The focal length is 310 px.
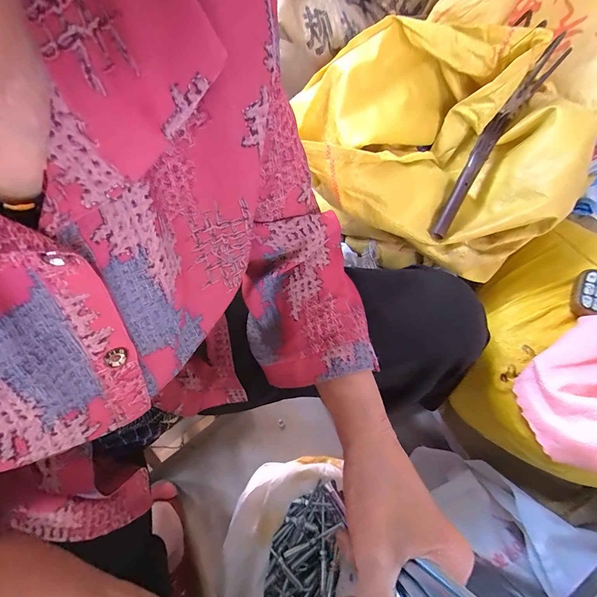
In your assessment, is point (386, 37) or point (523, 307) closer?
point (386, 37)

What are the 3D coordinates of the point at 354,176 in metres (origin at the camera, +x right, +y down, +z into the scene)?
(0.060, -0.132, 0.335)

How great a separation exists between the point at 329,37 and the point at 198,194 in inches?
13.26

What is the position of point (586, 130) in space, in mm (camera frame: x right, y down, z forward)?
(285, -167, 306)

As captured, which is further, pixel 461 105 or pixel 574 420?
pixel 461 105

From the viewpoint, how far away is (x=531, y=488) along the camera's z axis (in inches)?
17.65

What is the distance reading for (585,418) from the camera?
31.1cm

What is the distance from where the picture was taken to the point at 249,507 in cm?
51.5

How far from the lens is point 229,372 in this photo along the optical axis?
355 millimetres

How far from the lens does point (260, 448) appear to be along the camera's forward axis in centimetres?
68.2

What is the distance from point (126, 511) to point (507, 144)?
0.609 meters

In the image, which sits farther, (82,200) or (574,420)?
(574,420)

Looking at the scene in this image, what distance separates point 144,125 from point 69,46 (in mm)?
35

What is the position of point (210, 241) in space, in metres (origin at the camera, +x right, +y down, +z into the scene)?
(-0.069, -0.045, 0.243)

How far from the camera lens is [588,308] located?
1.158 feet

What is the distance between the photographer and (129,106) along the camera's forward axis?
0.464ft

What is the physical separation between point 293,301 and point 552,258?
39.1 cm

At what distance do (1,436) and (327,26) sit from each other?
0.525 m

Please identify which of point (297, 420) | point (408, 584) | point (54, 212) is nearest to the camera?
point (54, 212)

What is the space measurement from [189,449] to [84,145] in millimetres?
669

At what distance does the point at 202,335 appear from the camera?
26.9cm

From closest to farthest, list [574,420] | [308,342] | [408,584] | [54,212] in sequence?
[54,212] < [408,584] < [308,342] < [574,420]

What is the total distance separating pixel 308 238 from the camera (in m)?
0.282
